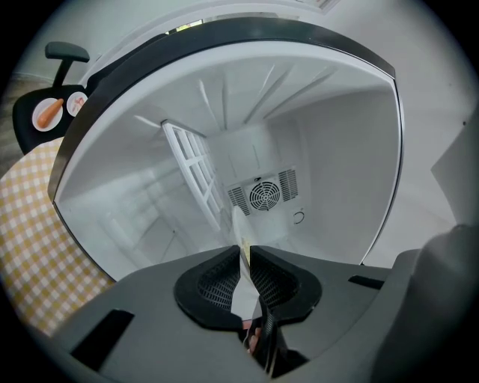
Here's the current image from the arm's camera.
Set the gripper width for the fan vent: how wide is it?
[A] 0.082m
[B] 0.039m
[A] 0.082m

